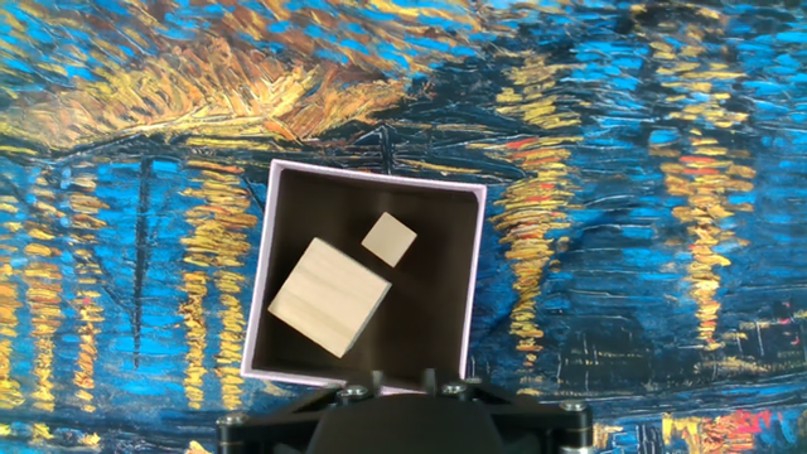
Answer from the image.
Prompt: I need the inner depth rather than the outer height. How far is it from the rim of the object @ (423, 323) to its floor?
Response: 6 cm

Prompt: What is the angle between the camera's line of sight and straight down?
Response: 5 deg

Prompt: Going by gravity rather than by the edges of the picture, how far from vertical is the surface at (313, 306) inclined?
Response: 89 deg

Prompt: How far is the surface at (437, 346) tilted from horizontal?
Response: 7 deg

